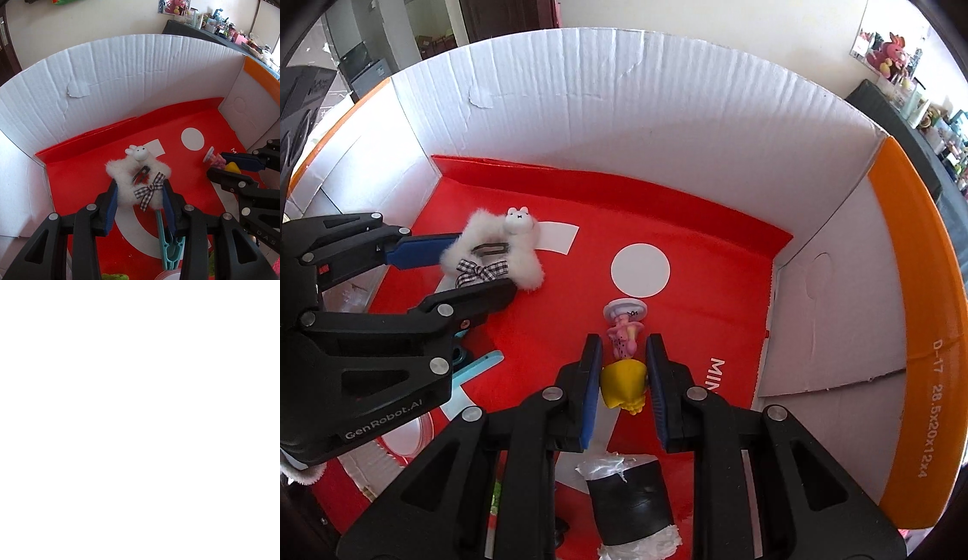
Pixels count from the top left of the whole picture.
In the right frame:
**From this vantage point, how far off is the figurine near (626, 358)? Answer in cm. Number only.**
11.1

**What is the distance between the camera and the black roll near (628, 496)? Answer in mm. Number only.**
78

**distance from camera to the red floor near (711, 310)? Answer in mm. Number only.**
134

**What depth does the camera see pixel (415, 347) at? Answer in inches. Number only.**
2.8

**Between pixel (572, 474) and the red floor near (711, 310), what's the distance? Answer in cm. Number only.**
11.0

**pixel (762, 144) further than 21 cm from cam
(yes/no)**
no

